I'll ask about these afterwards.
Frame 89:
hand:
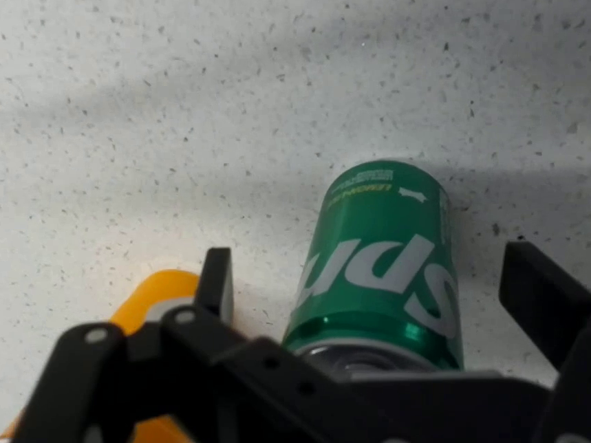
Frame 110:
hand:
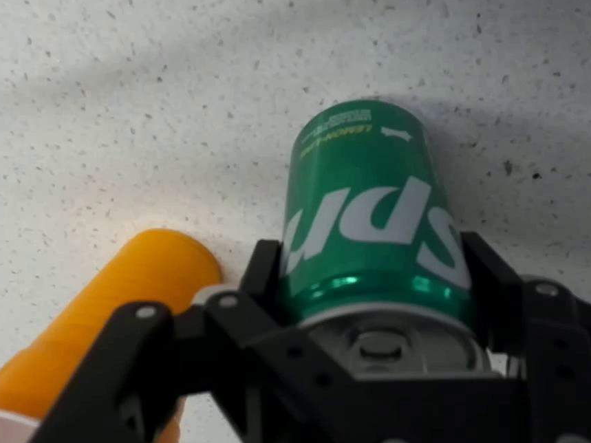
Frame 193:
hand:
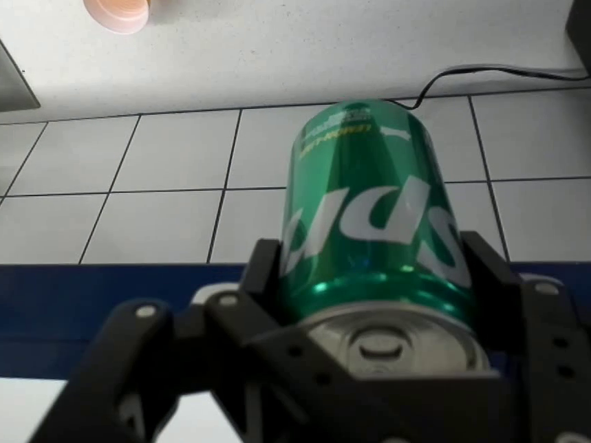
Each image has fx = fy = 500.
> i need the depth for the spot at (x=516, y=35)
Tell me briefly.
That's 78.5 centimeters.
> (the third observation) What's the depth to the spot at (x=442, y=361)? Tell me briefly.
Looks like 12.0 centimeters.
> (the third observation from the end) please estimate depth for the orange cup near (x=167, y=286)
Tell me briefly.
26.7 centimeters or so.
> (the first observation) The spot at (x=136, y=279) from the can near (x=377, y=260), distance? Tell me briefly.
It's about 17.3 centimeters.
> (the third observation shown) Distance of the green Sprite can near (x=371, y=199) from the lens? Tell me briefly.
The green Sprite can near (x=371, y=199) sits about 14.2 centimeters away.
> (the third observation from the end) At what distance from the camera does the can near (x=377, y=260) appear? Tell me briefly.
Depth: 16.2 centimeters.
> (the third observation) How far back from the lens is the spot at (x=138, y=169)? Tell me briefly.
Its depth is about 87.5 centimeters.
